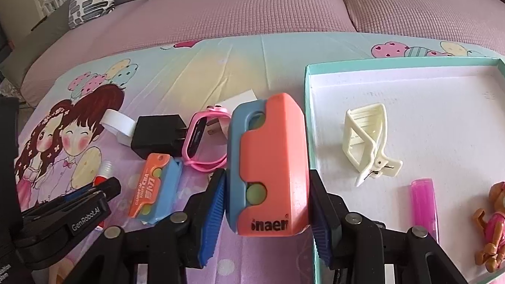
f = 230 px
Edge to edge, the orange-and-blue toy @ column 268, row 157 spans 39 mm.
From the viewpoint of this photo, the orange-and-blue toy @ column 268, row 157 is 104 mm away.
